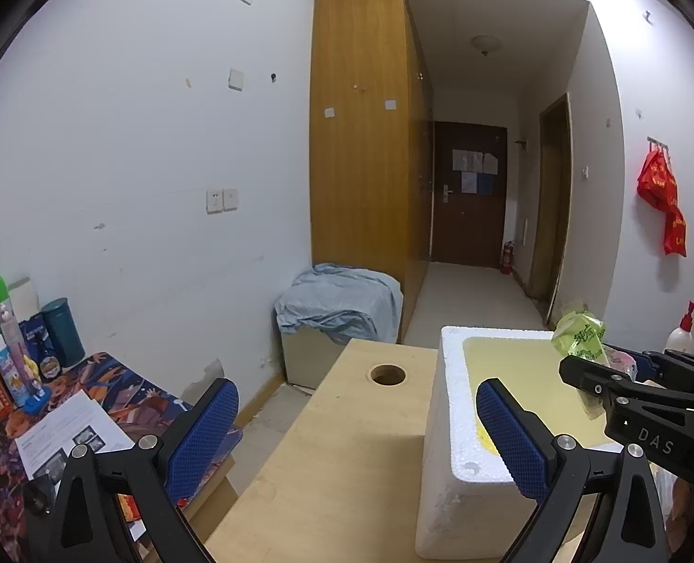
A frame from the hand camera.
(1) Depth of the low side table seen at (119, 392) from the viewer in inches?
Solution: 14.5
(2) How much farther from the camera is pixel (467, 256) than the green pack seen at (580, 337) in inches?
Solution: 145.9
(3) the depth at the wooden table seen at (331, 462) in inches?
Solution: 11.5
(4) What's the z-distance of pixel (205, 162) from the camera in inches?
Solution: 35.0
(5) The wooden table seen at (331, 462) is how far from pixel (226, 368) in inches?
Solution: 38.1
(6) Depth of pixel (226, 368) from the viewer in inches?
Solution: 43.6
(7) Can you tell how far pixel (142, 373) is from the camera in inches?
Solution: 27.6
(8) depth from camera for pixel (337, 121)
(in inches)
Solution: 59.1
